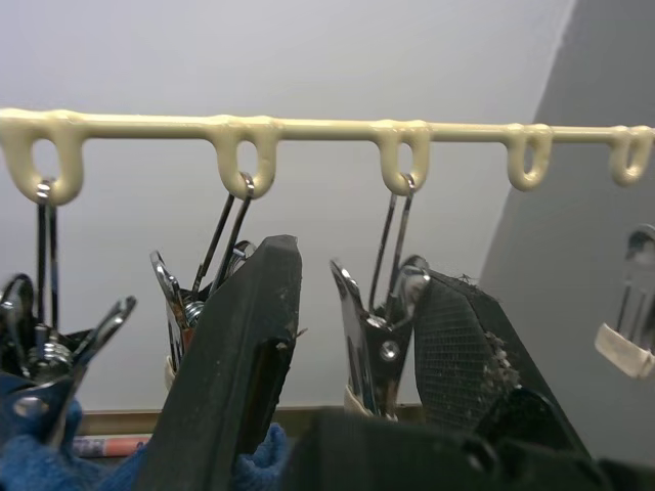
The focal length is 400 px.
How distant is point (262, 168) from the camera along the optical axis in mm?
135

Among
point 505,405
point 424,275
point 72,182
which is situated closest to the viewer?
point 505,405

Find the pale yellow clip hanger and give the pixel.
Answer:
(328,128)

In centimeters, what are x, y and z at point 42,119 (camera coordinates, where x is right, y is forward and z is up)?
(-7.6, 10.7, 3.4)

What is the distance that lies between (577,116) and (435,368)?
2.937 ft

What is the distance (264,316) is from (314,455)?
0.028m

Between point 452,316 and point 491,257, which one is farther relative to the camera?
point 491,257

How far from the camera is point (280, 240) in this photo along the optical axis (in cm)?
9.4

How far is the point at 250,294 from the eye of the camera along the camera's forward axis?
71mm

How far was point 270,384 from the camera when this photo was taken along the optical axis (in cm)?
6.6

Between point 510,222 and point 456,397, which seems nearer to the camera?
point 456,397

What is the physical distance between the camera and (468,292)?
0.082 meters

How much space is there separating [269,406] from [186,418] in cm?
1.9

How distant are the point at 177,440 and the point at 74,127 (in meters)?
0.097

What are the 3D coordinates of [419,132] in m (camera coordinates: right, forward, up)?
(0.035, 0.154, 0.043)

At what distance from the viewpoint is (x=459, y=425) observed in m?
0.070

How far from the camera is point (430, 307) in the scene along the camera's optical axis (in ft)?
0.294

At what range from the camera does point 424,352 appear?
88 mm
